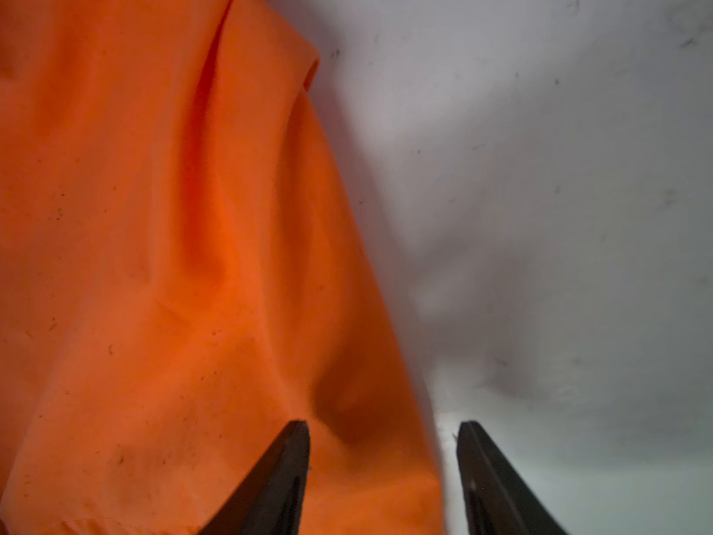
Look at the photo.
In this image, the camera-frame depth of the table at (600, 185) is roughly 8.8 centimetres.
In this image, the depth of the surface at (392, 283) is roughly 11.7 centimetres.
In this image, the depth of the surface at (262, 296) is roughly 11.5 centimetres.
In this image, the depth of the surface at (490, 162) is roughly 9.9 centimetres.
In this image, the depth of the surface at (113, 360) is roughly 16.0 centimetres.
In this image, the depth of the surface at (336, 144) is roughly 11.7 centimetres.
